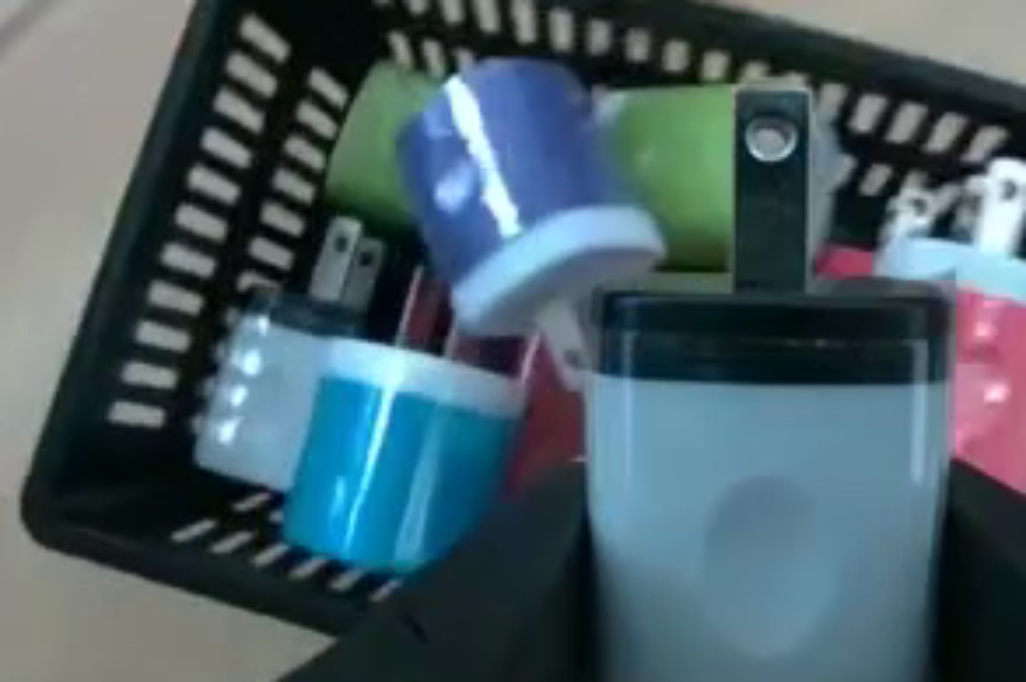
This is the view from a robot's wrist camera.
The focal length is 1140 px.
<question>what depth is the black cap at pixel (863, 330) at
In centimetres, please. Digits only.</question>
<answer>8.5</answer>
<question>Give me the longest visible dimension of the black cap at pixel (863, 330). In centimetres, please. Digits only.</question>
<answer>2.7</answer>
